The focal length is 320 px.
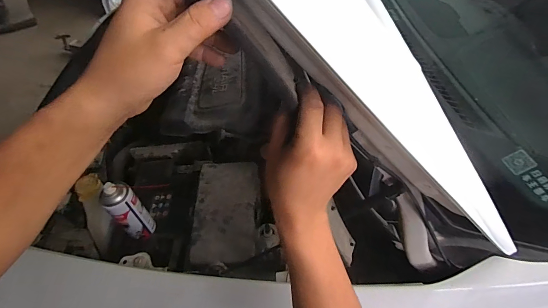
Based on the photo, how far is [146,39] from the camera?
215mm

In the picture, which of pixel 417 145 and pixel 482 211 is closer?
pixel 482 211

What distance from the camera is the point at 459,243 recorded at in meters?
0.543

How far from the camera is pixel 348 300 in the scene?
0.331m

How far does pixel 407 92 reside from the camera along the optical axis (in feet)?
1.971

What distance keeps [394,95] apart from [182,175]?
0.580 metres

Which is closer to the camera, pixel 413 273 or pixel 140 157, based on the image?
pixel 413 273

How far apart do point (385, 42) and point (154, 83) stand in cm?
53.4

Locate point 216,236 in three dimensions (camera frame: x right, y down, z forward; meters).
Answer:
(-0.128, 0.185, 0.715)

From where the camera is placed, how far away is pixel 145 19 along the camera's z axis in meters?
0.219

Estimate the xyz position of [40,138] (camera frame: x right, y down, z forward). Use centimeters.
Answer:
(-16.3, -1.1, 22.3)

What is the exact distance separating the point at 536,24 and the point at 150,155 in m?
1.847

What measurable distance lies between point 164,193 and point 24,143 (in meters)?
0.654

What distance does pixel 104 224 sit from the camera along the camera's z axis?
80.2cm

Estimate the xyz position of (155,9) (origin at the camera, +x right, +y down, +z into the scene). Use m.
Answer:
(-0.083, -0.101, 0.223)

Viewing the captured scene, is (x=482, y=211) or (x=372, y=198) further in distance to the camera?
(x=372, y=198)

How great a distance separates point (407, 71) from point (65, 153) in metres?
0.579

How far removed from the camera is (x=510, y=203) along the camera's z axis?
21.47 inches

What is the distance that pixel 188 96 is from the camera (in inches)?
39.83

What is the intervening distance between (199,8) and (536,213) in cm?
59.7

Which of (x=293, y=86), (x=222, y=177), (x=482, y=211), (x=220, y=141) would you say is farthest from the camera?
(x=220, y=141)

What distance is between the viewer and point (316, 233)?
12.41 inches

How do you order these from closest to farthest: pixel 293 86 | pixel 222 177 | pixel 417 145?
pixel 293 86, pixel 417 145, pixel 222 177
